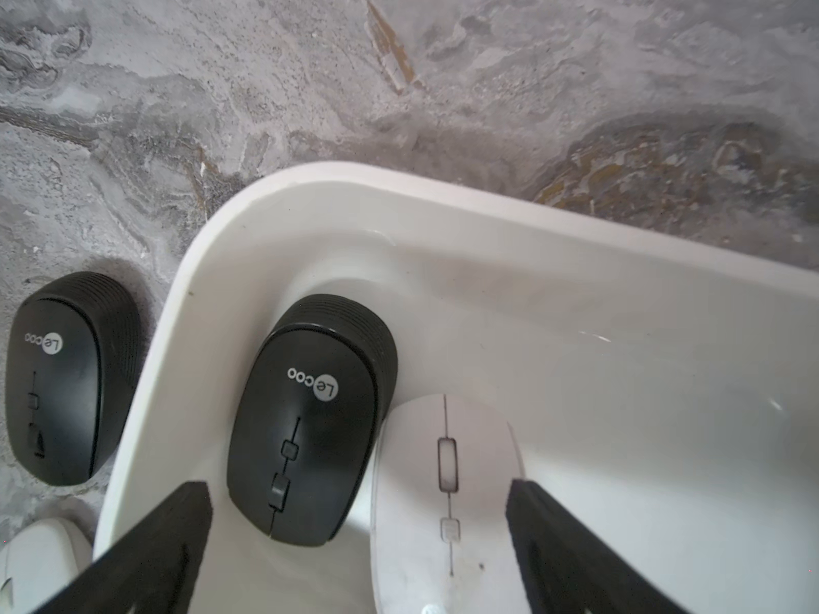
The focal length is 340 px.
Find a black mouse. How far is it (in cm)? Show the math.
Location: (314, 404)
Opposite edges: (243, 392), (373, 443)
Apparent size = √((373 - 243)² + (443 - 392)²) = 140 px
Physical size ≈ 5.5 cm
Distance = focal length · physical size / apparent size = 340 · 5.5 / 140 = 13.4 cm
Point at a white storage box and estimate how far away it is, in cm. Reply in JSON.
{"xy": [673, 364], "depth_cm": 14.0}
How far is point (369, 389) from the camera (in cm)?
12.8
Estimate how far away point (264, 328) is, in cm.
15.8
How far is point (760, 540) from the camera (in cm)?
13.0
